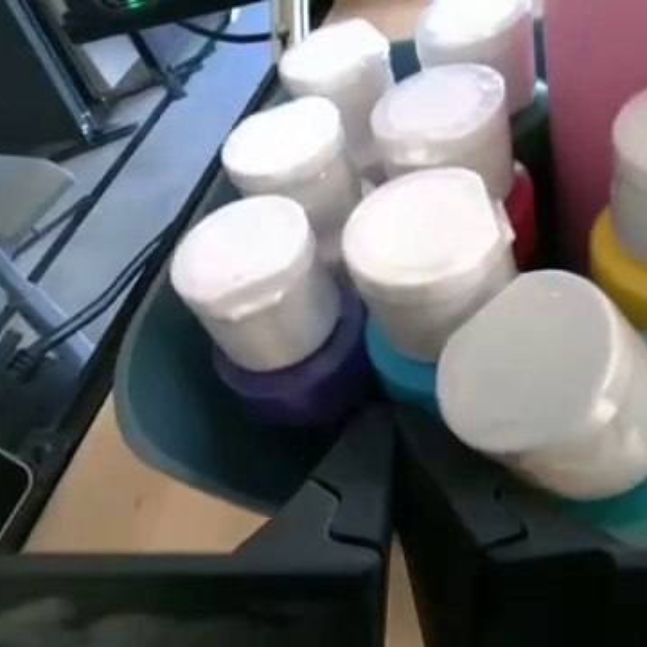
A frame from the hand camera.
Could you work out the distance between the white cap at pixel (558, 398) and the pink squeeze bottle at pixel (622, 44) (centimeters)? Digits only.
6.9
